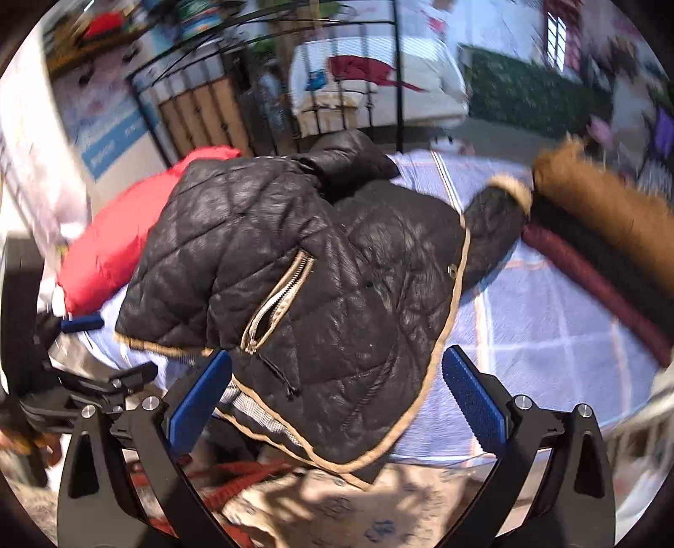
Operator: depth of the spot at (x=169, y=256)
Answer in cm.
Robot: About 21.9 cm
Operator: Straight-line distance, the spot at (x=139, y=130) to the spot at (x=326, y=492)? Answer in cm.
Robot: About 153.8 cm
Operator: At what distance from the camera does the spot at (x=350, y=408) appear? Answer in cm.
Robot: About 19.9 cm
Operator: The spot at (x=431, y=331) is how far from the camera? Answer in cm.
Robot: About 22.6 cm
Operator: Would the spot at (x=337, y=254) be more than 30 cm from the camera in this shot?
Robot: No
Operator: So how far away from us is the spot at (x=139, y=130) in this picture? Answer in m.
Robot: About 0.886 m
